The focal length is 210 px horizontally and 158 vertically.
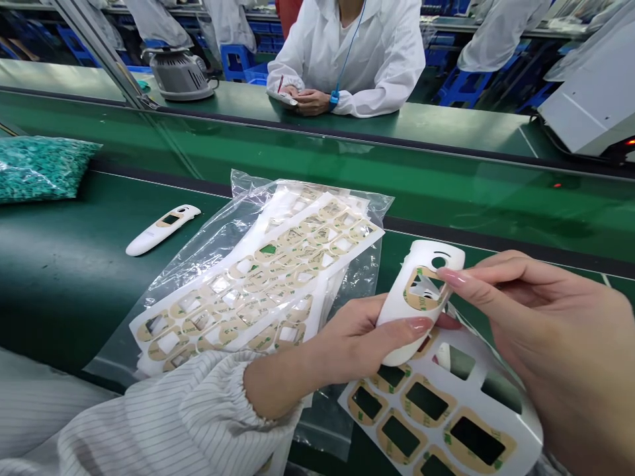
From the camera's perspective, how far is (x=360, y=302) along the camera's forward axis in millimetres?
177

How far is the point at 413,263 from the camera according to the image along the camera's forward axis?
168 millimetres

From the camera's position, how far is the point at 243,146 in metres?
0.87

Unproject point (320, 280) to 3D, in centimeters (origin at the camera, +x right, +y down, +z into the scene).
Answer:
(0.3, 7.3, 26.8)

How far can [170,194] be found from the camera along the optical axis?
390 mm

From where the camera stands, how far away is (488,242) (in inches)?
13.67

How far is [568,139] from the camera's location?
51.9 centimetres

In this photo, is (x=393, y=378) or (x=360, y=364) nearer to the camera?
(x=360, y=364)

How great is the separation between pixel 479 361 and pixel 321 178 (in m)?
1.06

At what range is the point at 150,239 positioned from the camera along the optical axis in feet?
1.02

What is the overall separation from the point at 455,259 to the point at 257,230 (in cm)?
24.1

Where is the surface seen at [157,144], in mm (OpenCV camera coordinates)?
(-592, -459, 729)

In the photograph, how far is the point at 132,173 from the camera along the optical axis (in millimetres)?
414

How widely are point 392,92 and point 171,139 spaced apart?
773 millimetres

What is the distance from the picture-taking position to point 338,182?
1.11 metres

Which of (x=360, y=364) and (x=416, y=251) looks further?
(x=416, y=251)

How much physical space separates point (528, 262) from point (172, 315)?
34.1 cm

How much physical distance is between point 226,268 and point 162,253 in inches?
5.28

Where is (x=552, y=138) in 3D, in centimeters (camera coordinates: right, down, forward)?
(63.2, -35.6, 56.9)

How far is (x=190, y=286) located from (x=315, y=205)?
0.23 metres
